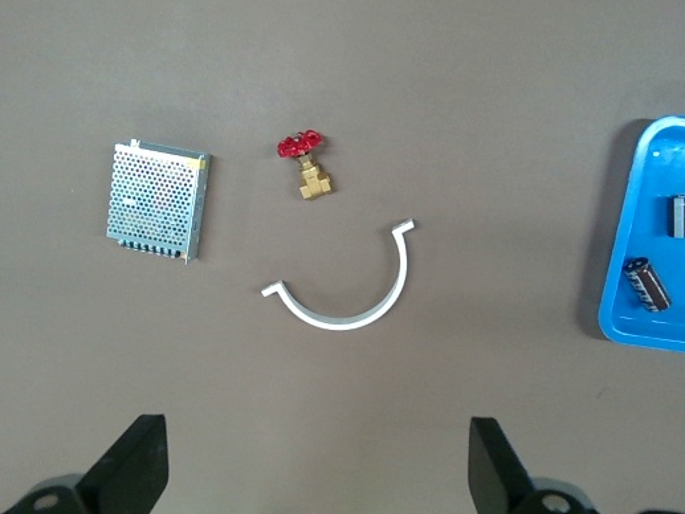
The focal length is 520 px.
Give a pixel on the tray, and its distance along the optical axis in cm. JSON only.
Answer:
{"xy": [624, 258], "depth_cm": 60.7}

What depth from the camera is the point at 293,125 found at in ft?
1.973

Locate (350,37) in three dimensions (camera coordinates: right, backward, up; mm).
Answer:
(9, -578, 249)

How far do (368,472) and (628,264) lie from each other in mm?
422

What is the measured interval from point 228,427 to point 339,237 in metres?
0.296

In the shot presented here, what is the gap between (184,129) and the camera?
0.610 meters

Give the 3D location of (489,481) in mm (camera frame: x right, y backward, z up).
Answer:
(36, -127, -56)

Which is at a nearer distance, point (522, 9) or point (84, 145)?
point (522, 9)

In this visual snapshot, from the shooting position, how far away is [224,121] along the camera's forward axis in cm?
60.5

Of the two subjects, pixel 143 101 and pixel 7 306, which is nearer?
pixel 143 101

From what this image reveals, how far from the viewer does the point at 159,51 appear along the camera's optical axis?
594mm

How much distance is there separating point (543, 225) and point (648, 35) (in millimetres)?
237

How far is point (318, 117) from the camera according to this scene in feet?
1.961

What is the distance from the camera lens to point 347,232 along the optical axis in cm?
62.3

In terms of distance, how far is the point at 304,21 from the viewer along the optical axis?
0.577 meters

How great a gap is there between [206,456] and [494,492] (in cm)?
65.0

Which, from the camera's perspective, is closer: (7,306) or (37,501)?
(37,501)

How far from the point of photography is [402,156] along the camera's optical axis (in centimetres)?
60.1
